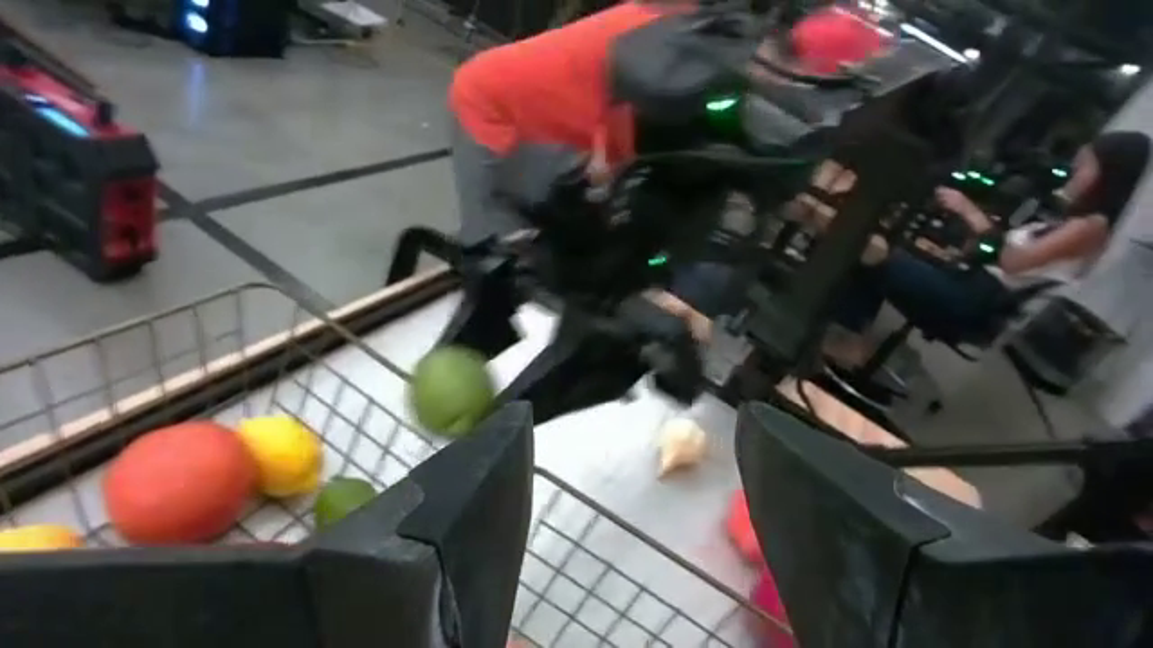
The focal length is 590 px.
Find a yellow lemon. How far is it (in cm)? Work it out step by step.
Position in the image: (281, 441)
Endpoints: (280, 416), (280, 495)
Apparent size = 495 − 416 = 79 px
Physical size ≈ 5.5 cm
Distance from the camera = focal length × physical size ÷ apparent size = 590 × 5.5 ÷ 79 = 41.1 cm
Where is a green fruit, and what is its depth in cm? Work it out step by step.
Position in the image: (451, 389)
Endpoints: (409, 391), (494, 391)
Apparent size = 494 − 409 = 85 px
Physical size ≈ 4.3 cm
Distance from the camera = focal length × physical size ÷ apparent size = 590 × 4.3 ÷ 85 = 29.8 cm
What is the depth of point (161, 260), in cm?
173.2
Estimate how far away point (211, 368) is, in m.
0.473
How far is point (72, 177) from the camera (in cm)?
142.1
